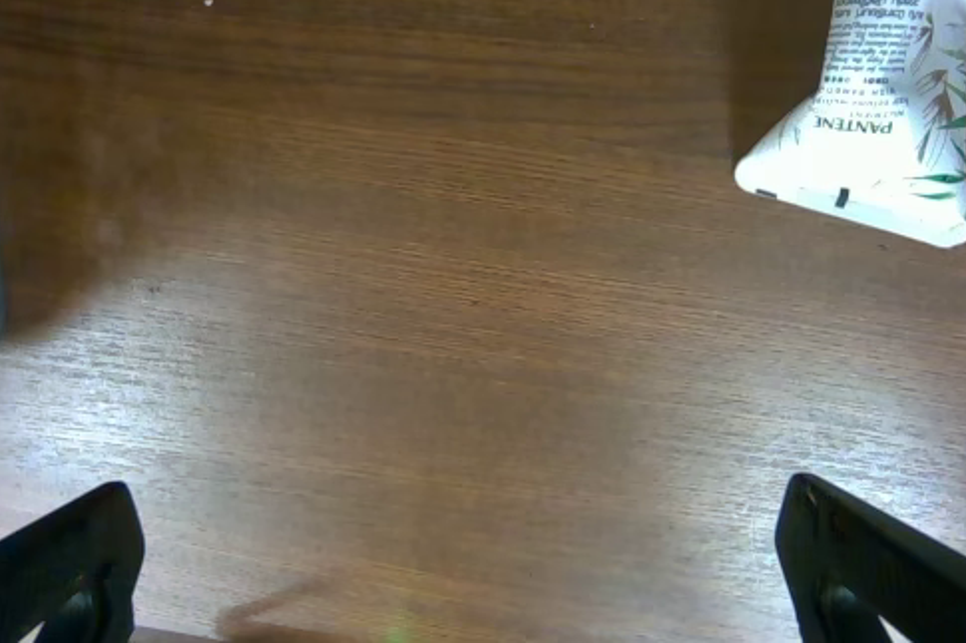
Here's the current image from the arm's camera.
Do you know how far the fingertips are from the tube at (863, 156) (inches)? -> 7.2 in.
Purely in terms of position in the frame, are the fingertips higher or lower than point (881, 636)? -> Higher.
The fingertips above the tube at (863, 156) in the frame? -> No.
